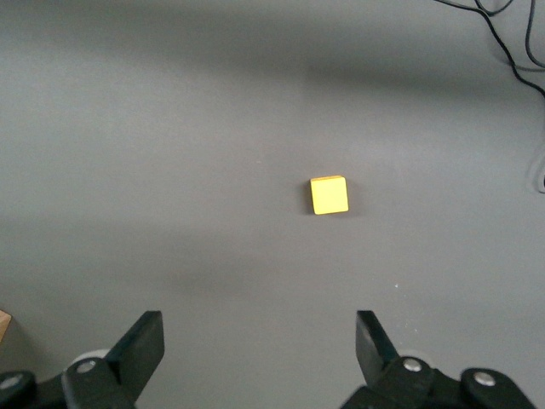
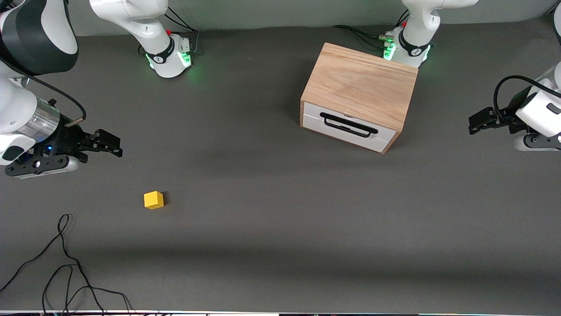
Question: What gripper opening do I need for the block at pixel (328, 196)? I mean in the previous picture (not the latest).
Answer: 2.1 inches.

